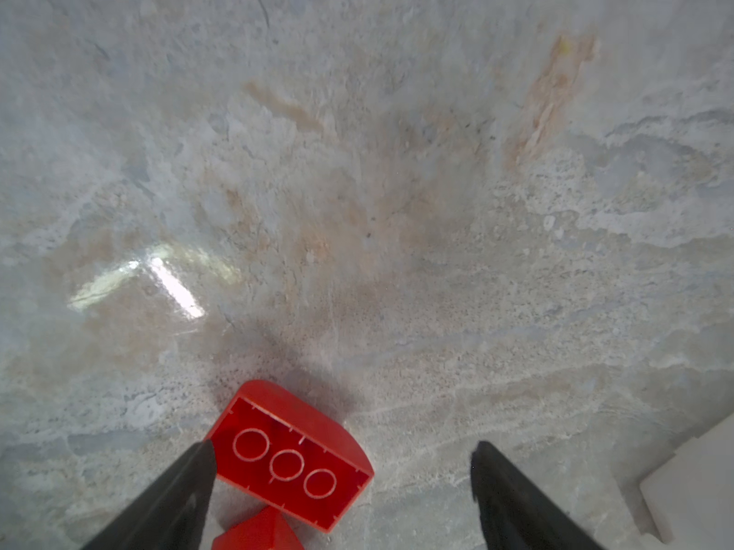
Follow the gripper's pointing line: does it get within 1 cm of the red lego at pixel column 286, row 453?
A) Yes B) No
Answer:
B) No
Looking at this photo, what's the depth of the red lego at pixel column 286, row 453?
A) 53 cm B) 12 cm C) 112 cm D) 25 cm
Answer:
B) 12 cm
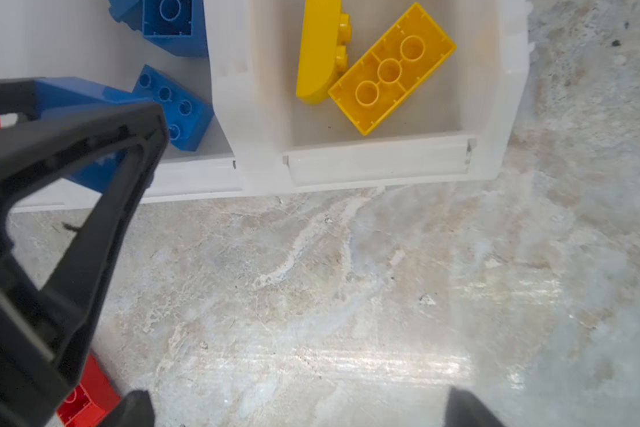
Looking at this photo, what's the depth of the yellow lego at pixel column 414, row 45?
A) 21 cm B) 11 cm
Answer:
A) 21 cm
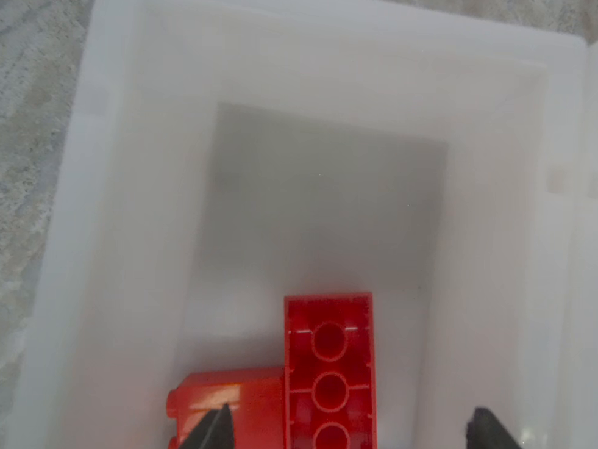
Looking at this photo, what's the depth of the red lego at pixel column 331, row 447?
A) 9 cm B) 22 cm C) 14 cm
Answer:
C) 14 cm
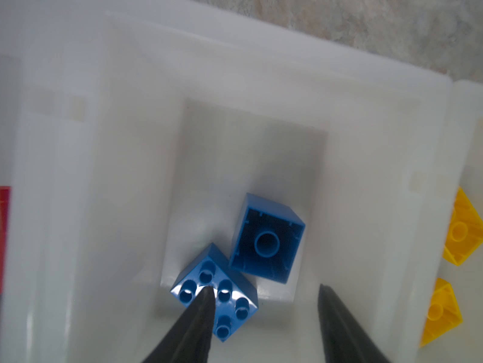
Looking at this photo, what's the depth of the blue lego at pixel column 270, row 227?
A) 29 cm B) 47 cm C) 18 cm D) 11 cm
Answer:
D) 11 cm
